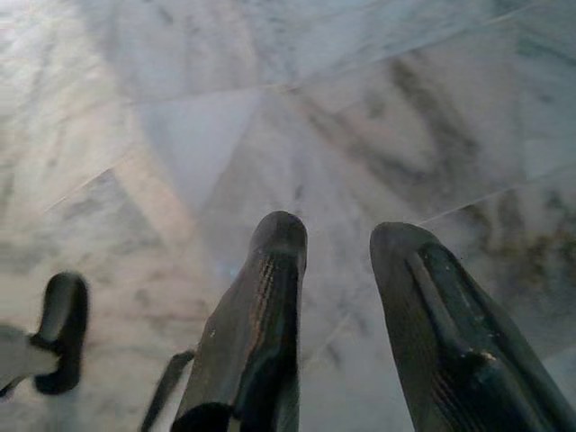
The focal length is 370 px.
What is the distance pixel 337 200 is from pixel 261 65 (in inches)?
11.18

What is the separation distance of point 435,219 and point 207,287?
0.432 m

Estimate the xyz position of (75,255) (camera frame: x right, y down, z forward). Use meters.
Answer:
(-0.368, 0.072, 0.627)

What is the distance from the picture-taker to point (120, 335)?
0.623m

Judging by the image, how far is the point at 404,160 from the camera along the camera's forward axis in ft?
2.232

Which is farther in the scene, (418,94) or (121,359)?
(418,94)

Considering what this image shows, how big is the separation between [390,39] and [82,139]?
59.5 centimetres

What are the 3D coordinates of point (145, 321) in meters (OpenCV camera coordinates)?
(-0.247, 0.186, 0.626)

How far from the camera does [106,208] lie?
634mm

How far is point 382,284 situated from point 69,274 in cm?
55.9

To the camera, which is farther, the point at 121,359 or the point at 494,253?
the point at 494,253

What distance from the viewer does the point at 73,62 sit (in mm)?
651

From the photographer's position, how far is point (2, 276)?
61.9 cm

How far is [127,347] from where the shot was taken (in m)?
0.622

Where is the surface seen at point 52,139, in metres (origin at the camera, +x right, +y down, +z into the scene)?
(-0.414, -0.128, 0.638)

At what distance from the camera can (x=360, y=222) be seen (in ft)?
2.179

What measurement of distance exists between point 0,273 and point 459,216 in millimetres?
819

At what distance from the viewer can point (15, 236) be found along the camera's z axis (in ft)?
2.047

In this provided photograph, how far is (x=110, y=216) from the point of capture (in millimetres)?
633

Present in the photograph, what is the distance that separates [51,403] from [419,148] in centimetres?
78.1
